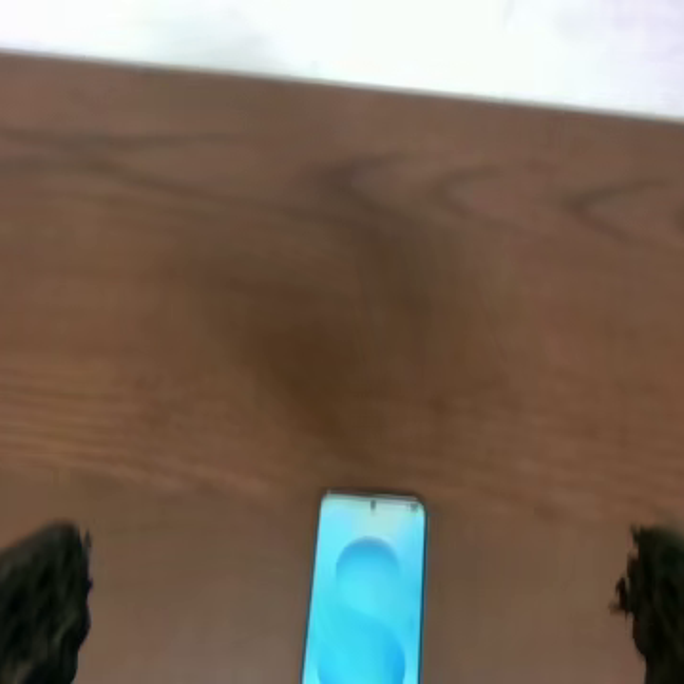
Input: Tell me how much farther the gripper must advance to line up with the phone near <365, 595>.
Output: Around 0.196 meters to go.
